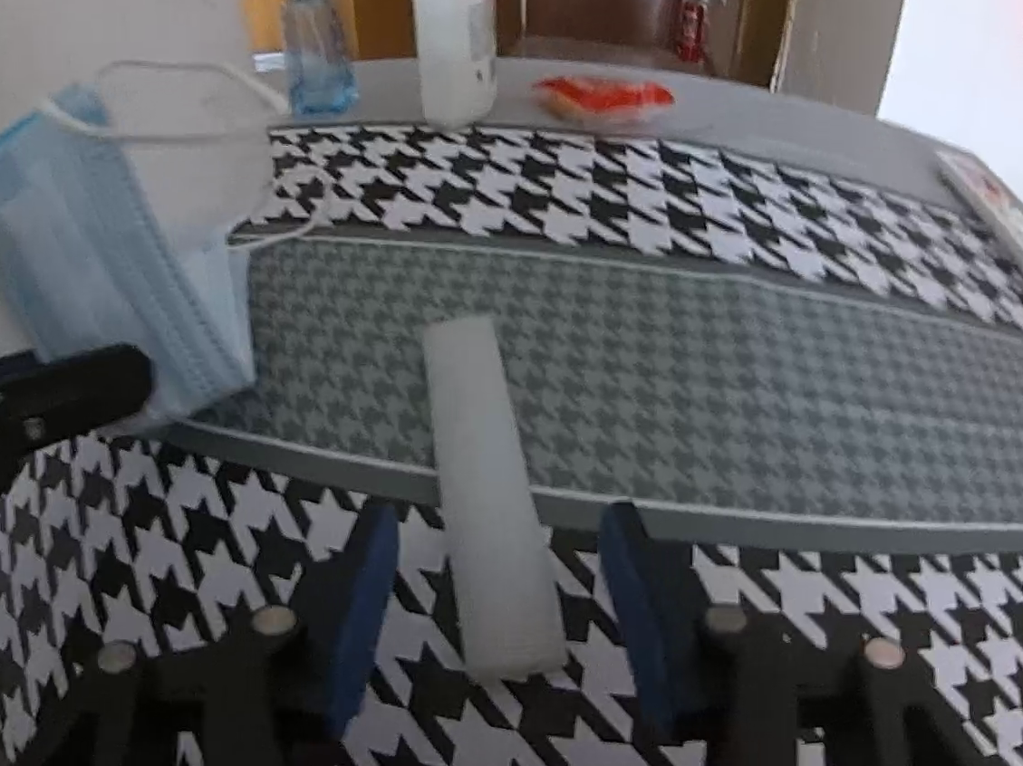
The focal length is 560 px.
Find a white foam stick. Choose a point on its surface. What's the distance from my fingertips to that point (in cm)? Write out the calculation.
Where the fingertips would meet: pixel (503, 524), depth ≈ 12.9 cm
White foam stick: pixel (508, 611), depth ≈ 11.2 cm
Ahead = object depth − fingertip depth = 11.2 − 12.9 = -1.7 cm
Right of the fingertips ≈ 0.1 cm
Down from the fingertips ≈ 1.5 cm
Straight-line distance = √(ahead² + right² + down²) = √((-1.7)² + 0.1² + 1.5²) = 2.3 cm
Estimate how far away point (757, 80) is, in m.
2.19
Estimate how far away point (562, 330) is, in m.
0.18
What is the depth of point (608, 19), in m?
3.06
